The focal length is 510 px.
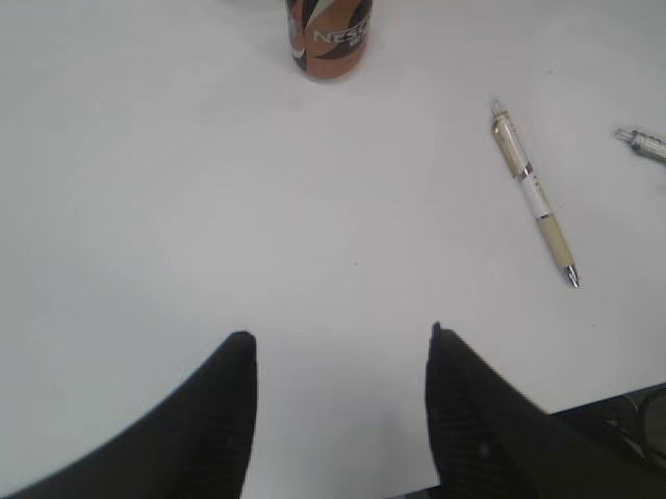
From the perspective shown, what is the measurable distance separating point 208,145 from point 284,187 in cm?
6.6

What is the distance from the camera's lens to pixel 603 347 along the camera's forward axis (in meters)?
0.365

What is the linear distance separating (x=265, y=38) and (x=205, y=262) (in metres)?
0.179

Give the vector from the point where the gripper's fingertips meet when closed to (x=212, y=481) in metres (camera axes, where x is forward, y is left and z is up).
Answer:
(-0.038, 0.022, -0.008)

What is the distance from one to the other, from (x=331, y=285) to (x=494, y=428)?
290 millimetres

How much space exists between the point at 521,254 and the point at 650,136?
13.5 centimetres

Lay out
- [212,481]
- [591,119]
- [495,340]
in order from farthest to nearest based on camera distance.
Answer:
[591,119] → [495,340] → [212,481]

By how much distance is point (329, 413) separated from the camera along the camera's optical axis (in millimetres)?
353

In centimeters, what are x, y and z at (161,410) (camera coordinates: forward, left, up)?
(8.4, 2.8, -2.9)

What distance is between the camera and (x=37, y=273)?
1.199 feet

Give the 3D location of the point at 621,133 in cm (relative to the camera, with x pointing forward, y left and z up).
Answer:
(39.3, -21.9, 7.5)

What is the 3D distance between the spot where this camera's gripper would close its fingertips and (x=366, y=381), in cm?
24.8

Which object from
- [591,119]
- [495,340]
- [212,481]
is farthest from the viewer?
[591,119]

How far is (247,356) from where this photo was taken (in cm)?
10.5

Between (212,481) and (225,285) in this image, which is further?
(225,285)

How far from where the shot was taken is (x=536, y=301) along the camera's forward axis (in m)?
0.369

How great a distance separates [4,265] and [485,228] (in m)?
0.346

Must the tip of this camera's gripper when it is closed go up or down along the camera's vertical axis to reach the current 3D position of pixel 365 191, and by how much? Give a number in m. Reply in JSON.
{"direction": "up", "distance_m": 0.062}

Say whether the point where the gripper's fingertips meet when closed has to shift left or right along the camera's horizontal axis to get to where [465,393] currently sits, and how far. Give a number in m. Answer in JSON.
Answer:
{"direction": "right", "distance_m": 0.021}

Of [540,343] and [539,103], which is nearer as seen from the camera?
[540,343]

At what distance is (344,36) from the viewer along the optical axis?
0.335m

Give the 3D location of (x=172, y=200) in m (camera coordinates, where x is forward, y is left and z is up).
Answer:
(0.376, 0.118, 0.024)

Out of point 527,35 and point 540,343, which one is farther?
point 527,35

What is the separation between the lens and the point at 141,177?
379 millimetres

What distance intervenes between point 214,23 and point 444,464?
381mm

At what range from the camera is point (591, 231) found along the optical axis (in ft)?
1.243

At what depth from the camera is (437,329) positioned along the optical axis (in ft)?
1.184
